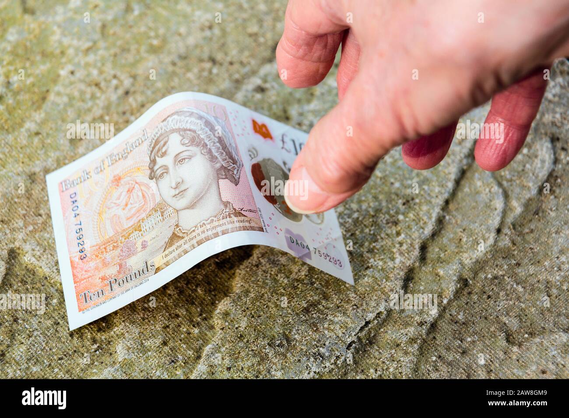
depth from camera for the ten pound note
1. 14.3 centimetres 2. 29.0 centimetres
2. 29.0 centimetres
